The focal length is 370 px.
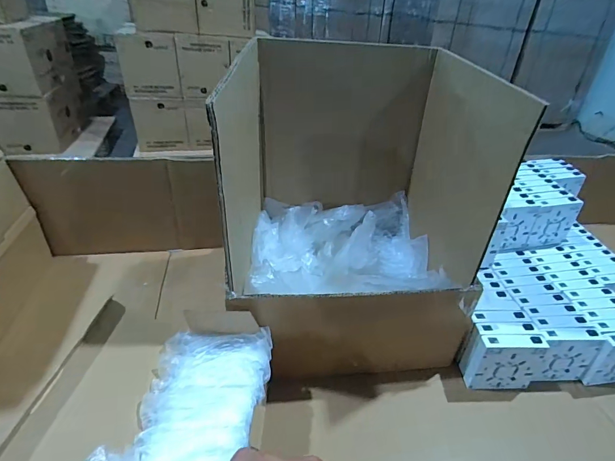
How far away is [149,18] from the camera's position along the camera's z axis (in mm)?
2379

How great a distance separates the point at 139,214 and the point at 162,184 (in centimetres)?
7.8

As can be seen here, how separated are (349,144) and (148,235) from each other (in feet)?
1.312

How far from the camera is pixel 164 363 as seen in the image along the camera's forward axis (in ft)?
1.238

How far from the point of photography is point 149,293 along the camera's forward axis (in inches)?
24.34

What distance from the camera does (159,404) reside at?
0.353 meters

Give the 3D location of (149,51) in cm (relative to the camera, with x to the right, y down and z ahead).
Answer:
(-91.5, -105.1, 224.0)

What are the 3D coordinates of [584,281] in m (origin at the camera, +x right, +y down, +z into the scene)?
(0.439, 0.081, 0.542)

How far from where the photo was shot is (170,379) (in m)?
0.372

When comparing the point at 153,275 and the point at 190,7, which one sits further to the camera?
the point at 190,7

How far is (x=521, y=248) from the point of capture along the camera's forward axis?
609 millimetres

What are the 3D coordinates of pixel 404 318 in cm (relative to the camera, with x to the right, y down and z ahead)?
(13.6, 12.2, 49.5)

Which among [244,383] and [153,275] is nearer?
[244,383]

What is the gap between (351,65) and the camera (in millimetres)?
551

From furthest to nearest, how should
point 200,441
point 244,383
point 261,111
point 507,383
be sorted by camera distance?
point 261,111 > point 507,383 > point 244,383 > point 200,441

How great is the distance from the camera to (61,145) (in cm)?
249.4

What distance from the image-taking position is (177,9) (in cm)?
236.0

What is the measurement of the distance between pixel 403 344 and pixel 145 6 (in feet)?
8.714

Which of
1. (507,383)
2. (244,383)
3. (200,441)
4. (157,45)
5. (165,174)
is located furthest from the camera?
(157,45)

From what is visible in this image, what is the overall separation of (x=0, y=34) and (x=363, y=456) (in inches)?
107.03

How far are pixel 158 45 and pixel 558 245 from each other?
235.1 centimetres

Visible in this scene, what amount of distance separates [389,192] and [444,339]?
0.977 ft

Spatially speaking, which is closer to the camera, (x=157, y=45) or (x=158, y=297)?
(x=158, y=297)
